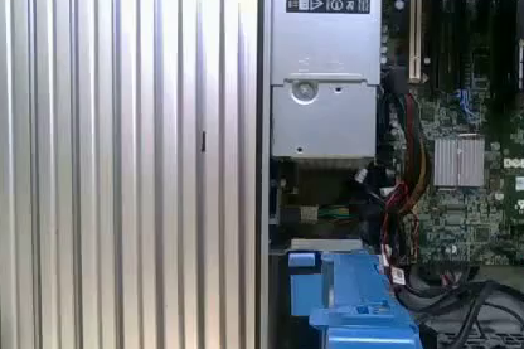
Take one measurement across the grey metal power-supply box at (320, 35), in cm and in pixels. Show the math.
Real size ≈ 6.4 cm
Endpoints: (271, 35), (379, 35)
Apparent size = 379 - 271 = 108 px
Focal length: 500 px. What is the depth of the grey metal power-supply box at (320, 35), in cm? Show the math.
Depth = focal length · real size / apparent size = 500 · 6.4 / 108 = 29.6 cm
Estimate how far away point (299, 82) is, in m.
0.296
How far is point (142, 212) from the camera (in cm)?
46.2
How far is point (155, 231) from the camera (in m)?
0.462
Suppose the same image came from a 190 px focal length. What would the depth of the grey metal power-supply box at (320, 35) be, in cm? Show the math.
Depth = focal length · real size / apparent size = 190 · 6.4 / 108 = 11.3 cm
